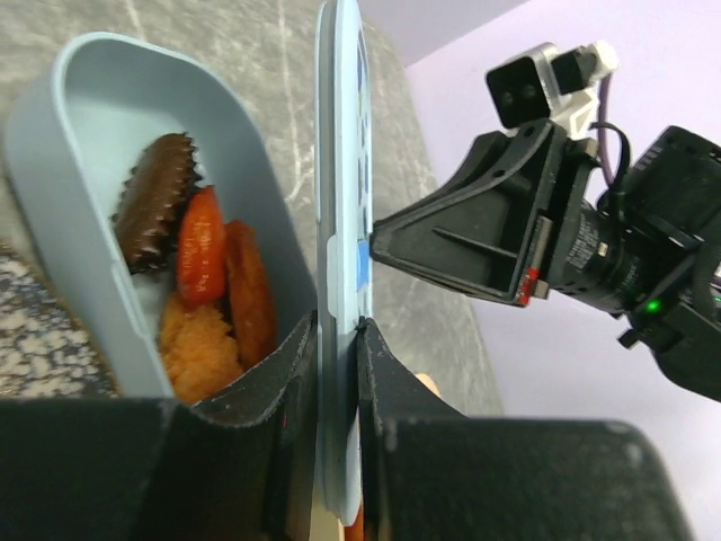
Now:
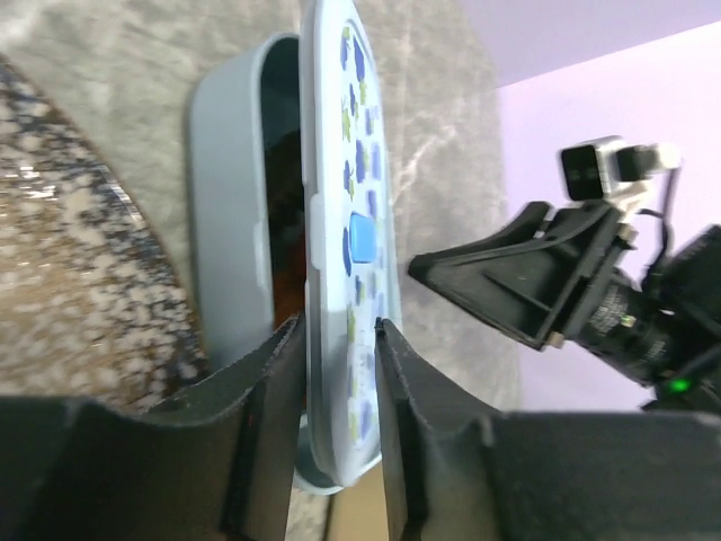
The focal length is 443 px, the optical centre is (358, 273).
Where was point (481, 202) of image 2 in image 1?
[405, 180]
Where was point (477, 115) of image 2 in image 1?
[383, 95]
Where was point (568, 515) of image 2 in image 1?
on the gripper
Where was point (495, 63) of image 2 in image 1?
[393, 43]
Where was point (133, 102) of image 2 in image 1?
out of view
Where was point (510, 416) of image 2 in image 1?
on the gripper
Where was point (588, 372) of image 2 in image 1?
[550, 328]
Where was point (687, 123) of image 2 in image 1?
hidden
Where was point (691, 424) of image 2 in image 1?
on the gripper
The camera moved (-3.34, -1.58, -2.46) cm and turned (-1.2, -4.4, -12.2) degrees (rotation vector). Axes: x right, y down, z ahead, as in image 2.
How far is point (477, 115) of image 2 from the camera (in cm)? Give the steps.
Same point in image 1: (383, 95)
Lens distortion: small
Corrected for the turn = (383, 95) rotated by (1.2, 4.4, 12.2) degrees = (456, 95)
Parallax in x = 456 - 477 = -21 px
Pixels from centre = 456 - 358 = 98 px
Depth = (focal length * move right - pixels from centre * move ahead) / parallax = (443 * (-3.34) - 98 * (-2.46)) / (-21) = (-1479.62 - (-241.08)) / (-21) = -1238.54 / (-21) = 59.0 cm
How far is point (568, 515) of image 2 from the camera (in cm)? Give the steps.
Same point in image 1: it moves with the camera, so can't triangulate
Depth by eye: about 2.9 cm
